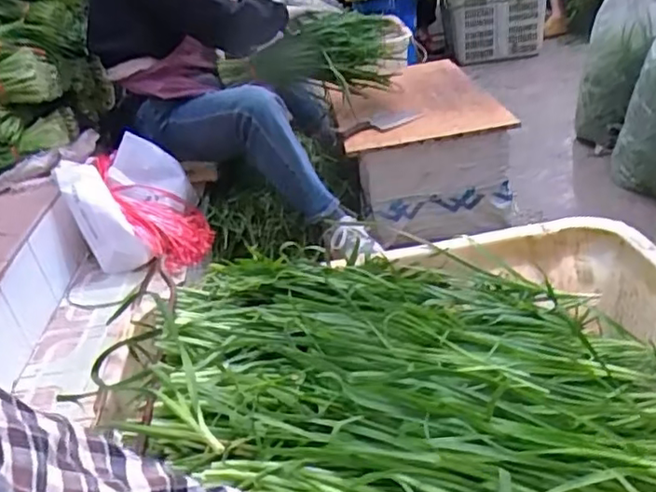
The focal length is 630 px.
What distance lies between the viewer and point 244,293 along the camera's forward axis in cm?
74.8

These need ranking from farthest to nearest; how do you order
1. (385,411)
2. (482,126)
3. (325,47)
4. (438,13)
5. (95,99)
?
(438,13) → (95,99) → (325,47) → (482,126) → (385,411)

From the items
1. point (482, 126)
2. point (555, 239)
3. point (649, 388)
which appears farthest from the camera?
point (482, 126)

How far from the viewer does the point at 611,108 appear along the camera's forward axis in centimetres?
164.1

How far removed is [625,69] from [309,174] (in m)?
0.855

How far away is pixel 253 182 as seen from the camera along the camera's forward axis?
154.9 cm

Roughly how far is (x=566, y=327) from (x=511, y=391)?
0.162m

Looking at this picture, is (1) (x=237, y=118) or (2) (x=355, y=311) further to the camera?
(1) (x=237, y=118)

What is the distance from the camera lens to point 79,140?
1.688m

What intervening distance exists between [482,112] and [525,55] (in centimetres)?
137.0

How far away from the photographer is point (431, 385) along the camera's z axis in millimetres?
584

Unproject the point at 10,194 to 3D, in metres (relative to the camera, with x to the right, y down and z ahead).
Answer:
(-0.685, -0.112, 1.352)

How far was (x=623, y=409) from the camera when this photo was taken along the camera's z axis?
0.639 m

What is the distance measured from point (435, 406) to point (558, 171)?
1.295m

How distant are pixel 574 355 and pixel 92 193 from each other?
1027 millimetres

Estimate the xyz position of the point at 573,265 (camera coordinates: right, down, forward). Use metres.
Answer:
(0.327, 0.025, 0.835)

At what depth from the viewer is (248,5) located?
62.72 inches

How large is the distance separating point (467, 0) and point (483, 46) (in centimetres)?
26.6

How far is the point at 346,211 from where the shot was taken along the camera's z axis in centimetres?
145.2

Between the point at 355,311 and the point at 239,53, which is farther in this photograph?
the point at 239,53

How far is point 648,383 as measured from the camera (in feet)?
2.185

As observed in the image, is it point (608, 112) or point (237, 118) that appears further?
point (608, 112)

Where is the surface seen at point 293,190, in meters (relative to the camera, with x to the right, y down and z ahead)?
(-0.079, -0.130, 1.464)
